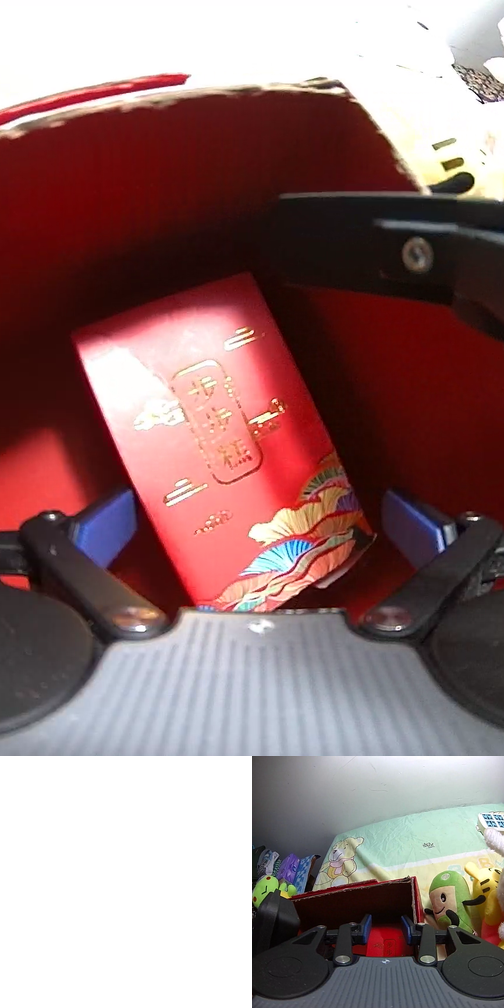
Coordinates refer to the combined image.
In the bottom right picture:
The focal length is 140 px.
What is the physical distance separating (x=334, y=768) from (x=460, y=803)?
0.48 meters

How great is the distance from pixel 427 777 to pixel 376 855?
32.4 centimetres

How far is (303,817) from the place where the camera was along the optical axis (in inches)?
21.00

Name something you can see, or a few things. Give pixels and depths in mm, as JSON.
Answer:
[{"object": "yellow tiger plush", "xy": [486, 891], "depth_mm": 163}, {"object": "bed", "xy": [405, 837], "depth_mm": 426}, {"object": "power strip", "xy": [502, 825], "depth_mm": 271}, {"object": "green plush", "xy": [447, 903], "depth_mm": 197}]

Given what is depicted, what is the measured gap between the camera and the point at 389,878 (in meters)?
0.35

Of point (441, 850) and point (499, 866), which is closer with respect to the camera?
point (499, 866)

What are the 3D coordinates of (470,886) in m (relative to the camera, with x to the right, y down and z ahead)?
(0.190, 0.010, 0.253)

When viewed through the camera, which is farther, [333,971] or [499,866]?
[499,866]

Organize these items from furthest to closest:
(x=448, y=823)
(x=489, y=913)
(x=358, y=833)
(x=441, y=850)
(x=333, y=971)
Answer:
1. (x=358, y=833)
2. (x=448, y=823)
3. (x=441, y=850)
4. (x=489, y=913)
5. (x=333, y=971)

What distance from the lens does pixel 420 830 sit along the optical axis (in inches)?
16.58

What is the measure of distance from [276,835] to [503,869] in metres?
0.89

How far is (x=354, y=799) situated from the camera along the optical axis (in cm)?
46.9

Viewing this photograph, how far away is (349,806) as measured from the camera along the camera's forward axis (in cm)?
49.2

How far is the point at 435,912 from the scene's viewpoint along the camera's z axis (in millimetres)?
224

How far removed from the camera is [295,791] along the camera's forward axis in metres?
0.43

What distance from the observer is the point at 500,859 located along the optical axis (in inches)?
10.14

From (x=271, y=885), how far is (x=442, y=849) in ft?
1.85

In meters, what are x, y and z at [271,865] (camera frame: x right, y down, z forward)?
(-0.527, -0.080, 0.566)
